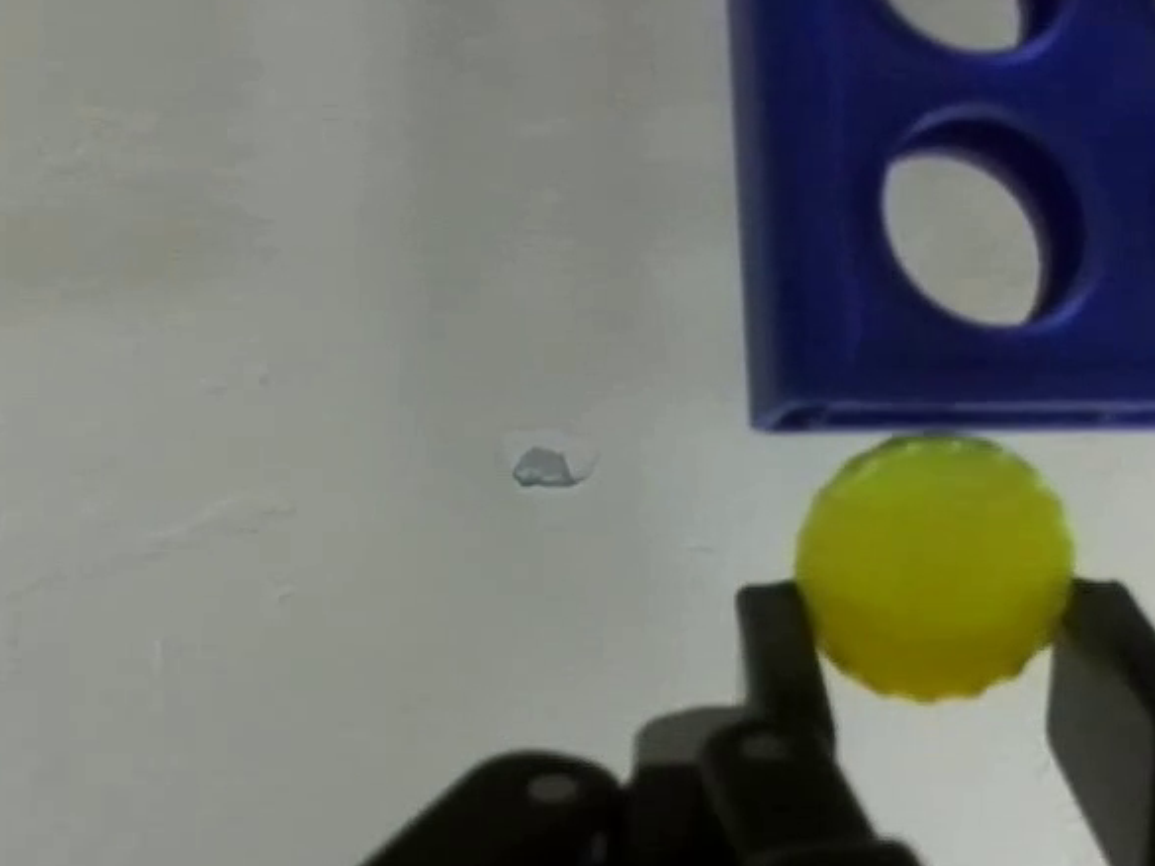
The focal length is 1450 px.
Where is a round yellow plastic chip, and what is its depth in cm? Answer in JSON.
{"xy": [930, 546], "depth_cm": 16.4}
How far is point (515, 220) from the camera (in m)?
0.31
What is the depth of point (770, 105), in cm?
15.5
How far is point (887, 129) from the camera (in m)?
0.16
